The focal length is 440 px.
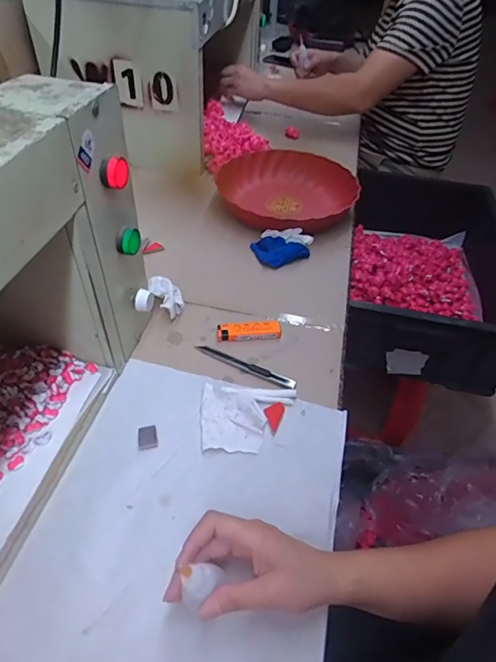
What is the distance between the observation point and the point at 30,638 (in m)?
0.334

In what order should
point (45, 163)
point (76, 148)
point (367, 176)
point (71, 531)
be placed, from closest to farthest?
point (45, 163)
point (76, 148)
point (71, 531)
point (367, 176)

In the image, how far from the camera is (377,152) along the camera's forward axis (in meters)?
1.118

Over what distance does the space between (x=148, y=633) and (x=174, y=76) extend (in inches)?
30.37

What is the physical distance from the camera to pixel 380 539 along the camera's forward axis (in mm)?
1057

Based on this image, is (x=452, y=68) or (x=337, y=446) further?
(x=452, y=68)

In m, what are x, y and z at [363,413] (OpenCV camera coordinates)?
(0.295, 0.209, 1.129)

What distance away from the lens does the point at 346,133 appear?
1002 millimetres

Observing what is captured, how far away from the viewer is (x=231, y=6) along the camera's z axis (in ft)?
2.817

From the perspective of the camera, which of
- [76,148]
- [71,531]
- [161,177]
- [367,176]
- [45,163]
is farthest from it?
[367,176]

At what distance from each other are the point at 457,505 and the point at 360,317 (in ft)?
1.619

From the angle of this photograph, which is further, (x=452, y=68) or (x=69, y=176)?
(x=452, y=68)

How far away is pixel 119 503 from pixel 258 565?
0.500ft

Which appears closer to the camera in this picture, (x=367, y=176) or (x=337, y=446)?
(x=337, y=446)

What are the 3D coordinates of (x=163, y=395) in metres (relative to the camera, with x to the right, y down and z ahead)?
(-0.095, 0.072, 0.493)

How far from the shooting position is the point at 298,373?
1.713 feet

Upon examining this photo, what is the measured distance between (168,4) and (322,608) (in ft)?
2.631

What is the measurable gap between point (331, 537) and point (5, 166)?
15.22 inches

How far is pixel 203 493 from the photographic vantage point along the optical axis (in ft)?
1.377

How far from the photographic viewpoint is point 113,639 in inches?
13.28

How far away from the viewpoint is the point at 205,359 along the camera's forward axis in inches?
21.17

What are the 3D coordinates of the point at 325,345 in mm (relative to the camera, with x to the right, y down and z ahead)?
(99, 18, 562)

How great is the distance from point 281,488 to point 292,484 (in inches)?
0.48
